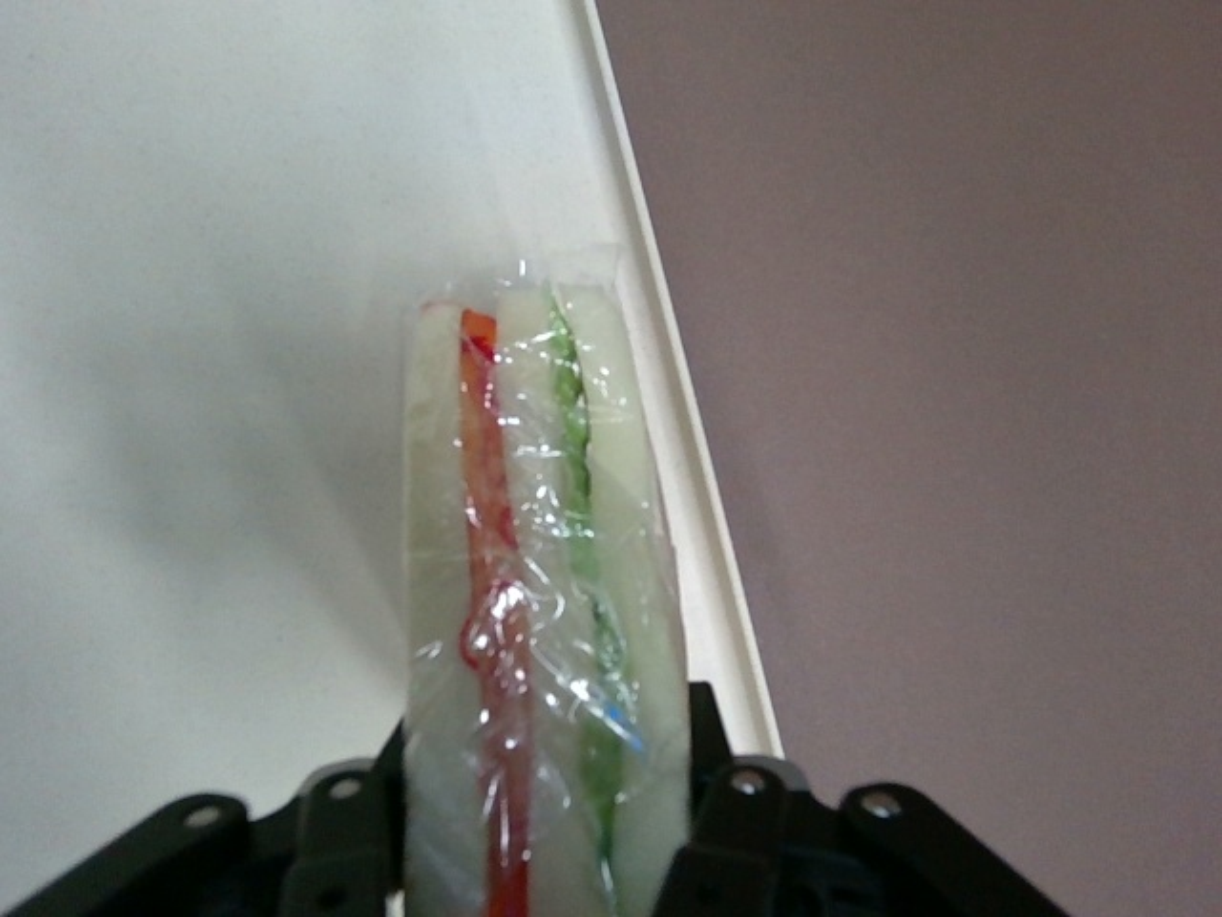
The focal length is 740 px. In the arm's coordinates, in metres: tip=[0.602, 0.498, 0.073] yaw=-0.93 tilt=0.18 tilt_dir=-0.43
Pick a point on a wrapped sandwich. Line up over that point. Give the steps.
Wrapped sandwich: at (539, 612)
Where the gripper would land: (573, 712)
Error right in the picture: about -0.008 m
Error up in the picture: about 0.030 m
Picture right, in the arm's axes = (cos(yaw), sin(yaw)) = (cos(-0.93), sin(-0.93)) = (0.598, -0.802)
Picture up, in the arm's axes = (-sin(yaw), cos(yaw)) = (0.802, 0.598)
Move = error right * picture right + error up * picture up = -0.008 * (0.598, -0.802) + 0.030 * (0.802, 0.598) = (0.019, 0.024) m
New position = tip + move = (0.602, 0.498) + (0.019, 0.024) = (0.621, 0.522) m
Distance to move = sqrt(0.019^2 + 0.024^2) = 0.031 m
Lined up to begin with (within 0.02 m)? 0.031 >= 0.02, so no
